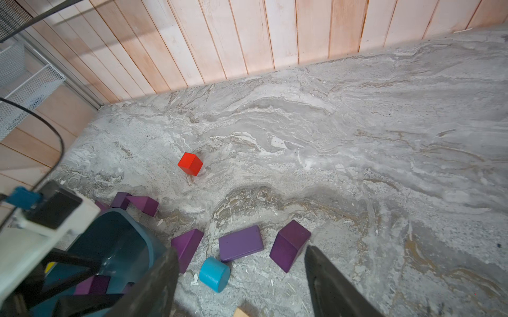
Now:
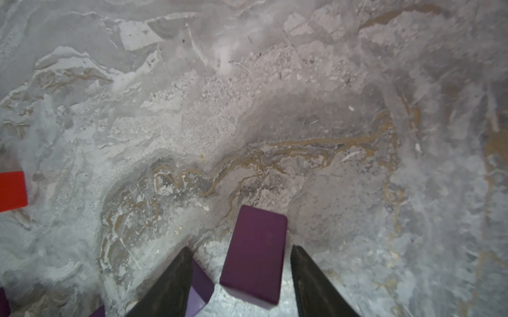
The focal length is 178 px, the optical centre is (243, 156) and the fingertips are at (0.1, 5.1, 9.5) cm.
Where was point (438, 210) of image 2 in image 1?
[380, 262]
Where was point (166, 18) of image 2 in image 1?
[291, 143]
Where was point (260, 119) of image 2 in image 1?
[314, 191]
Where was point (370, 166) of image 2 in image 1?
[354, 229]
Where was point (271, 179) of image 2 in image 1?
[310, 215]
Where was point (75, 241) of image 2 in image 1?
[208, 200]
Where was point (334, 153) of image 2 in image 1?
[340, 217]
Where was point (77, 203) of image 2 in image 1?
[218, 185]
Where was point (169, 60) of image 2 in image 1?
[286, 155]
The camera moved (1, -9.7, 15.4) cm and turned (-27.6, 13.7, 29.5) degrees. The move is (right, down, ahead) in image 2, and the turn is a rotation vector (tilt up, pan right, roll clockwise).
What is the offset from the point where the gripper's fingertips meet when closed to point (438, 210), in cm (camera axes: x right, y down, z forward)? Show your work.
Same point in image 1: (380, 262)
Lens distortion: small
Corrected for the turn = (380, 262) rotated by (27.6, -13.7, -29.5) degrees = (324, 109)
Shift in x = 324 - 438 = -114 px
Pixels from centre = 324 - 243 = 81 px
Depth = (focal length × move right - pixels from centre × move ahead) / shift = (178 × 1 - 81 × 15.4) / (-114) = (178 - 1247.4) / (-114) = -1069.4 / (-114) = 9.4 cm
Right of the camera ≈ 10.4 cm
Down from the camera ≈ 2.7 cm
From the fingertips = (right, down, depth) - fingertips = (10.4, 2.7, 9.4) - (0.1, 5.1, 9.5) = (10.3, -2.4, -0.1) cm
Between the fingers? no
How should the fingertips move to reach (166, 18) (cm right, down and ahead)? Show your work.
Same point in image 1: (291, 143)
Lens distortion: small
Corrected for the turn = (291, 143) rotated by (27.6, -13.7, -29.5) degrees = (214, 36)
Shift in x = 214 - 166 = 48 px
Pixels from centre = 214 - 243 = -29 px
Depth = (focal length × move right - pixels from centre × move ahead) / shift = (178 × 1 - (-29) × 15.4) / 48 = (178 - (-446.6)) / 48 = 624.6 / 48 = 13.0 cm
Right of the camera ≈ -5.6 cm
Down from the camera ≈ -9.4 cm
From the fingertips = (right, down, depth) - fingertips = (-5.6, -9.4, 13.0) - (0.1, 5.1, 9.5) = (-5.7, -14.5, 3.5) cm
Between the fingers? no
